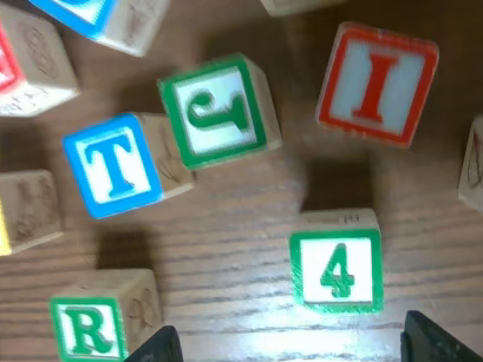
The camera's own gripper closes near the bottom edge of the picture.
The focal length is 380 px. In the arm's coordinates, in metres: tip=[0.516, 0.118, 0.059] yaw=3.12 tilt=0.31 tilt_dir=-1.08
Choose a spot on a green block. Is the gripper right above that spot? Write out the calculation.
Green block: at (335, 241)
Where the gripper would land: (297, 296)
Offset right in the picture ≈ 0.013 m
Offset up in the picture ≈ 0.020 m
Picture right, in the arm's axes = (cos(yaw), sin(yaw)) = (cos(3.12), sin(3.12)) = (-1.000, 0.022)
Picture up, in the arm's axes = (-sin(yaw), cos(yaw)) = (-0.022, -1.000)
Move = offset right × picture right + offset up × picture up = 0.013 × (-1.000, 0.022) + 0.020 × (-0.022, -1.000) = (-0.013, -0.020) m
Target = tip + move = (0.516, 0.118) + (-0.013, -0.020) = (0.503, 0.098) m
Length of the move = √((-0.013)² + (-0.020)²) = 0.024 m
Lined up (within 0.02 m)? 0.024 ≥ 0.02, so no
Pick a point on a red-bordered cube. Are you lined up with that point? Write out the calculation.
Red-bordered cube: at (383, 63)
Where the gripper would land: (297, 296)
Offset right in the picture ≈ 0.024 m
Offset up in the picture ≈ 0.075 m
Picture right, in the arm's axes = (cos(yaw), sin(yaw)) = (cos(3.12), sin(3.12)) = (-1.000, 0.022)
Picture up, in the arm's axes = (-sin(yaw), cos(yaw)) = (-0.022, -1.000)
Move = offset right × picture right + offset up × picture up = 0.024 × (-1.000, 0.022) + 0.075 × (-0.022, -1.000) = (-0.026, -0.074) m
Target = tip + move = (0.516, 0.118) + (-0.026, -0.074) = (0.490, 0.044) m
Length of the move = √((-0.026)² + (-0.074)²) = 0.078 m
Lined up (within 0.02 m)? 0.078 ≥ 0.02, so no
